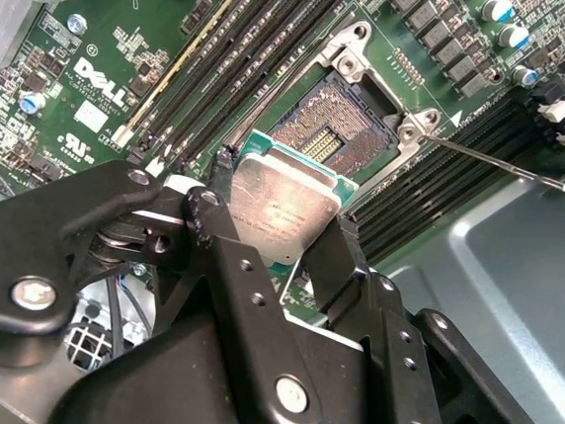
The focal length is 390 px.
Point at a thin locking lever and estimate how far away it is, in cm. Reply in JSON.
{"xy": [490, 159], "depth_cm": 15.5}
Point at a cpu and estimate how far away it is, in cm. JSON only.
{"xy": [282, 202], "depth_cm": 14.3}
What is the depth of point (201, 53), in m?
0.174
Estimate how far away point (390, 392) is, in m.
0.076
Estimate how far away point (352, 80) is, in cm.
18.0
